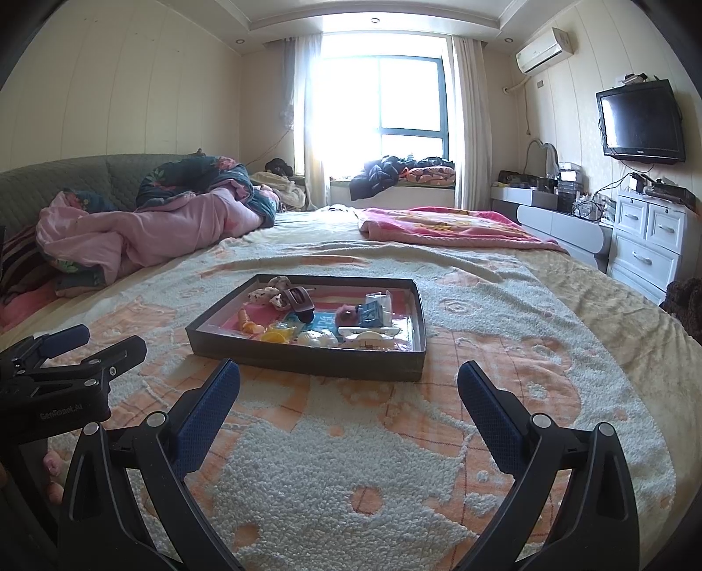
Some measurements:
Q1. camera to pixel column 408, row 217 distance pls
A1. Roughly 129 cm

Q2. What is the Euclidean distance between pixel column 408, row 217 and pixel column 251, row 156?
A2. Roughly 235 cm

Q3. Can you tell how far pixel column 561, row 155 is from the camera?
A3. Roughly 165 cm

Q4. What's the camera depth reading for pixel column 509, row 138?
A4. Roughly 233 cm

Q5. Depth to pixel column 453, row 93, please.
A5. Roughly 235 cm

Q6. For this photo, is pixel column 408, row 307 or pixel column 270, row 133 closer to the camera?
A6. Pixel column 408, row 307

